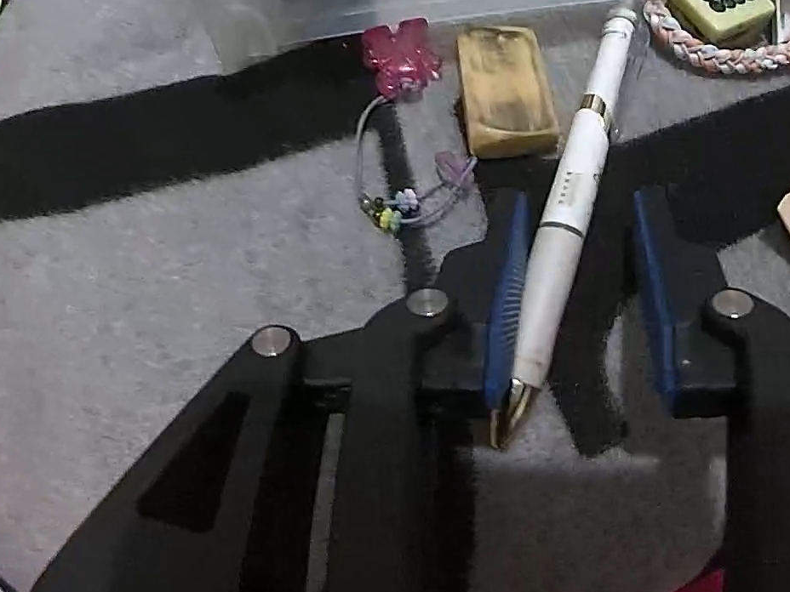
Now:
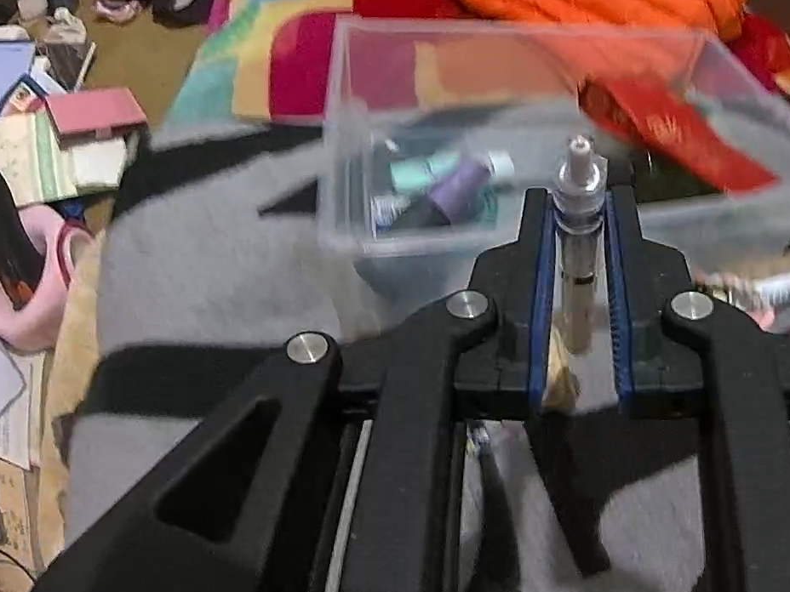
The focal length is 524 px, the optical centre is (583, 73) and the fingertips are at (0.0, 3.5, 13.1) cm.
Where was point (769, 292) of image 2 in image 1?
out of view
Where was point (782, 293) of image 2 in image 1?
out of view
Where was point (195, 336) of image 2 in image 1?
[46, 99]
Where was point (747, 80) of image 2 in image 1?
out of view
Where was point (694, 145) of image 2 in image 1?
out of view
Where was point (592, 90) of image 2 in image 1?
out of view
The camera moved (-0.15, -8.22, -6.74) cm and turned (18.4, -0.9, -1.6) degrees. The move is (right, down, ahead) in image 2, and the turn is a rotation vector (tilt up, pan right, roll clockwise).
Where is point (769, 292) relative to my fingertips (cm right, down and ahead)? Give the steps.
Same point in image 1: out of view, so can't triangulate
Depth by eye ≈ 25.7 cm
Right of the camera ≈ 10.3 cm
Down from the camera ≈ 12.1 cm
From the fingertips = (right, down, depth) - fingertips = (10.3, 12.1, 25.7) - (0.0, 3.5, 13.1) = (10.3, 8.6, 12.6) cm
Between the fingers? no
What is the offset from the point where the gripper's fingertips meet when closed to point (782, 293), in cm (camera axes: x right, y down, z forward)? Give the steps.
Same point in image 1: out of view, so can't triangulate
Depth by eye ≈ 26.0 cm
Right of the camera ≈ 11.2 cm
Down from the camera ≈ 12.4 cm
From the fingertips = (right, down, depth) - fingertips = (11.2, 12.4, 26.0) - (0.0, 3.5, 13.1) = (11.2, 8.9, 12.9) cm
Between the fingers? no
